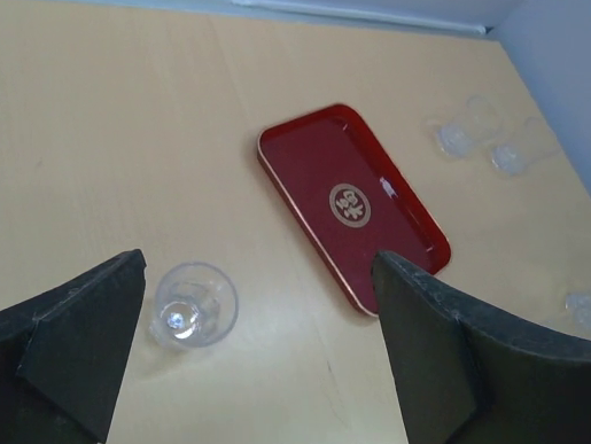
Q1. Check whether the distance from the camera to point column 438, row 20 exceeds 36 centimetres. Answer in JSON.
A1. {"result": true}

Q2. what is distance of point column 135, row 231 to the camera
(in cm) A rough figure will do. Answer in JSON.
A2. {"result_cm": 40}

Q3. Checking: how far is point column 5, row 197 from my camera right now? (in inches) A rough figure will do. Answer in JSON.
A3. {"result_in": 14}

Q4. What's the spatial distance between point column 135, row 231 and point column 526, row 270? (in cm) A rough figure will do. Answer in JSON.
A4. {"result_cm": 51}

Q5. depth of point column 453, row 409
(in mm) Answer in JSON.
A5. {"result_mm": 88}

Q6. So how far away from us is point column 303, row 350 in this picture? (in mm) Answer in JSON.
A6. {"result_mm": 428}

